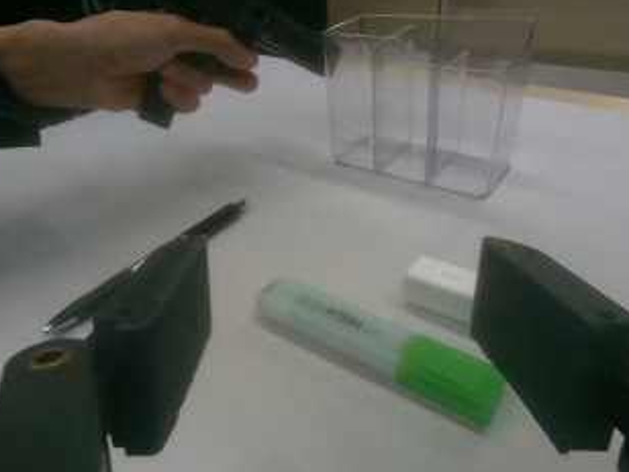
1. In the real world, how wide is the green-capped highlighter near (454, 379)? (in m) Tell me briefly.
About 0.022 m.
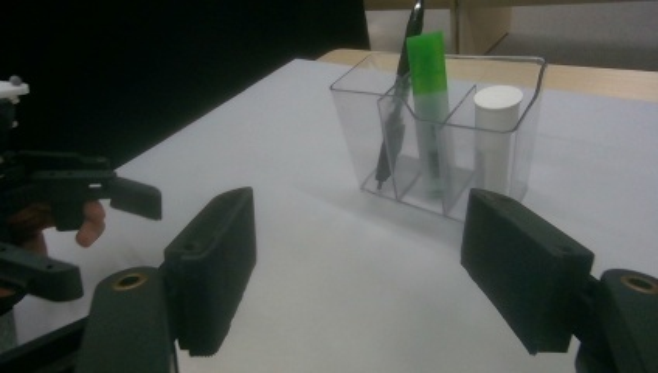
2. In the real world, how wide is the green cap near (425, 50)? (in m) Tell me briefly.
About 0.023 m.
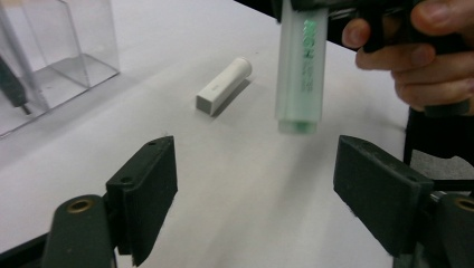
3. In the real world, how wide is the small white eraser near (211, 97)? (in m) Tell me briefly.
About 0.021 m.
